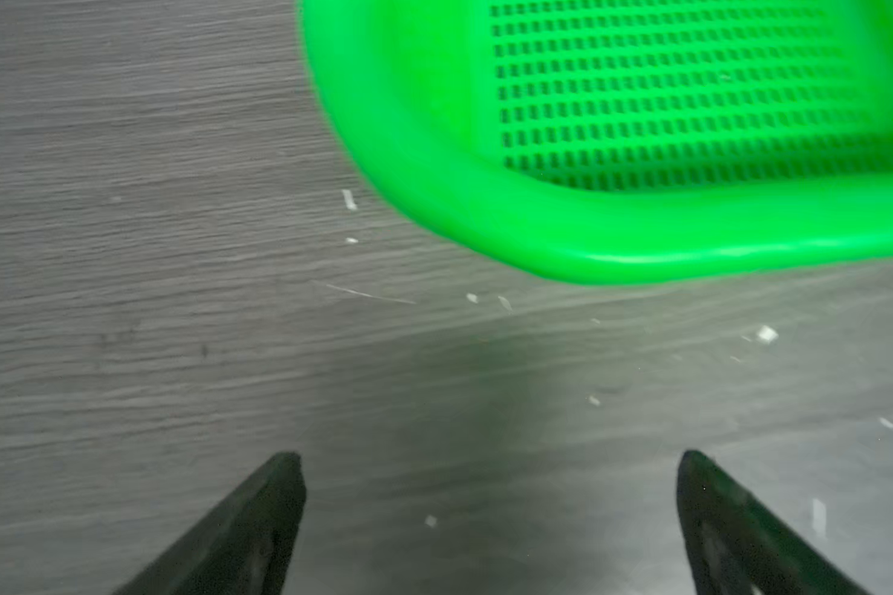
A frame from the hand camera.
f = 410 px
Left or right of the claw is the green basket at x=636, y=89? right
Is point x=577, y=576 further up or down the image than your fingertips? down
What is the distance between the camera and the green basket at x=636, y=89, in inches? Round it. 7 inches
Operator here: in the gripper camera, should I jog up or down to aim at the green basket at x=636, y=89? up
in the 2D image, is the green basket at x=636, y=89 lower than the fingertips no
